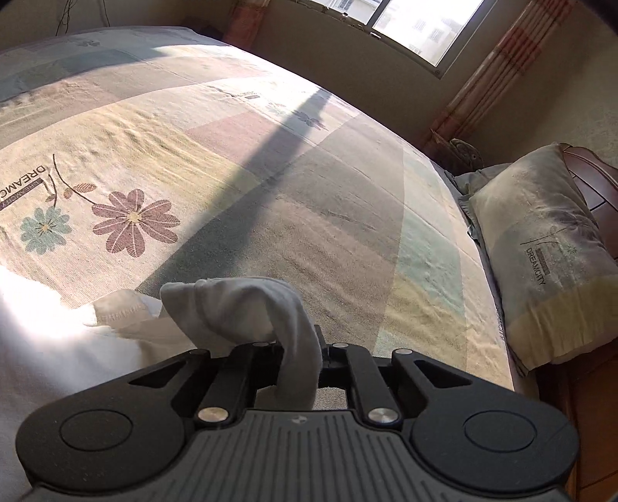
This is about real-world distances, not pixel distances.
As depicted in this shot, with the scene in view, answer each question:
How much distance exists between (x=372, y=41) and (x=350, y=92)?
467 mm

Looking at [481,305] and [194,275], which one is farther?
[481,305]

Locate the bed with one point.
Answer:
(309, 185)

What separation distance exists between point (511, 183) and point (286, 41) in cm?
202.4

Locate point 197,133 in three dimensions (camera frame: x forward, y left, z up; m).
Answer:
(0.429, 0.172, 0.223)

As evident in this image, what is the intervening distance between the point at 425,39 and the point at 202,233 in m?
2.345

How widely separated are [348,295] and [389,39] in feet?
7.235

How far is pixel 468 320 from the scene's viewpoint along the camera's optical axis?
43.8cm

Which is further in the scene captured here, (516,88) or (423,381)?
(516,88)

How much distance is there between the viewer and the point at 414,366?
0.259 feet

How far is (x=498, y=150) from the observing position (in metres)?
1.632

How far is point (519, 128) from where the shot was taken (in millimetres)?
1466

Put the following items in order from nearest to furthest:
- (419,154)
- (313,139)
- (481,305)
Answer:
(481,305), (313,139), (419,154)

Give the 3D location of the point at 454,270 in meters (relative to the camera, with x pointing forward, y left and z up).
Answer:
(0.526, -0.315, -0.011)

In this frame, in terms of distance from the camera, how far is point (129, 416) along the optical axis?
0.050 metres

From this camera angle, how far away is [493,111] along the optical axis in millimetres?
1494

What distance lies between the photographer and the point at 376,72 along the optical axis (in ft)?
5.673

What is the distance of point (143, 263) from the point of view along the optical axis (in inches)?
9.94
